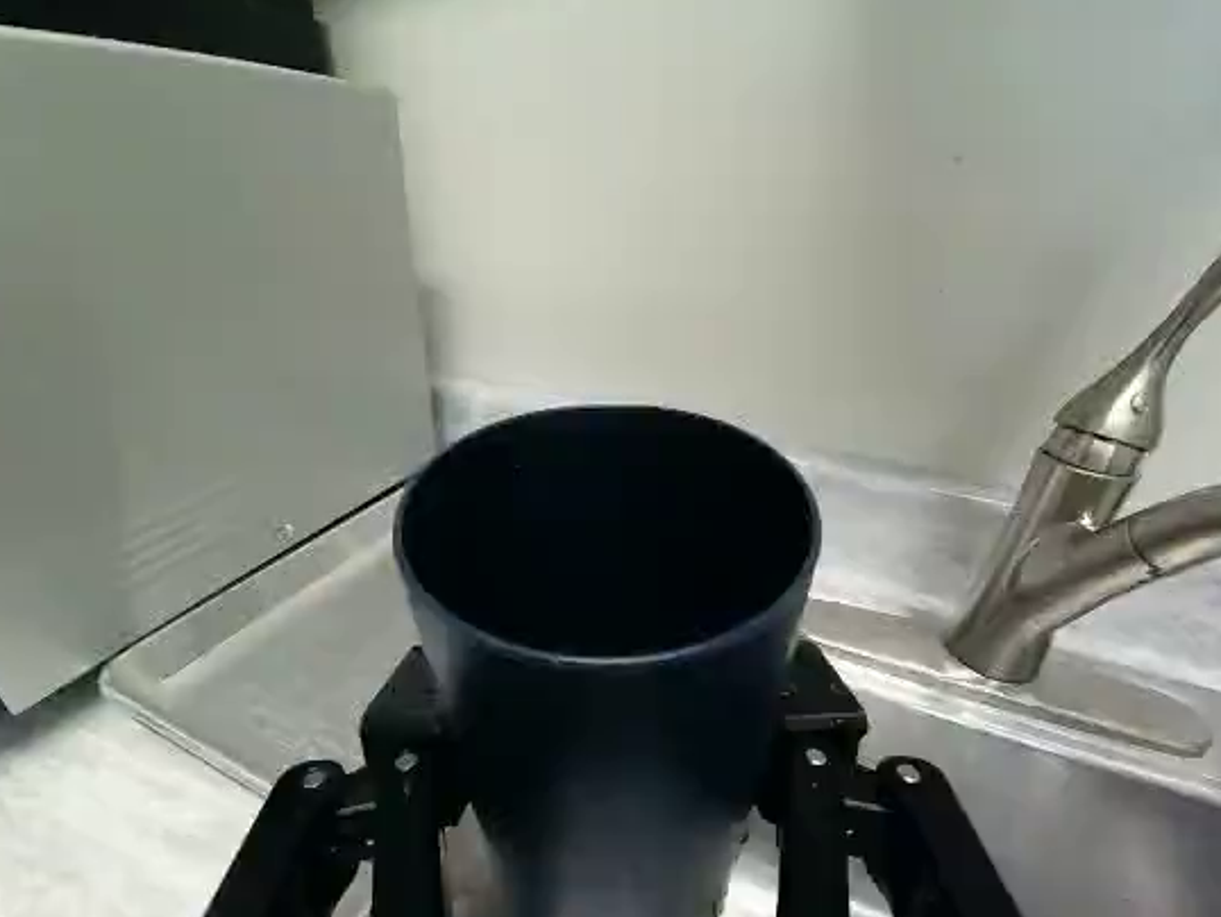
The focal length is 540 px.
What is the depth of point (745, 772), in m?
0.098
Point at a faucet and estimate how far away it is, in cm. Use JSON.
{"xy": [1045, 564], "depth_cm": 29.6}
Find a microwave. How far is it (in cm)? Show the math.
Location: (144, 343)
Opposite edges: (148, 48), (148, 629)
Apparent span = 629 − 48 = 581 px
True span ≈ 30.5 cm
Depth = focal length × true span / apparent span = 540 × 30.5 / 581 = 28.3 cm
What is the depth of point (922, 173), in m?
0.344
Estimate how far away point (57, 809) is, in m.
0.260
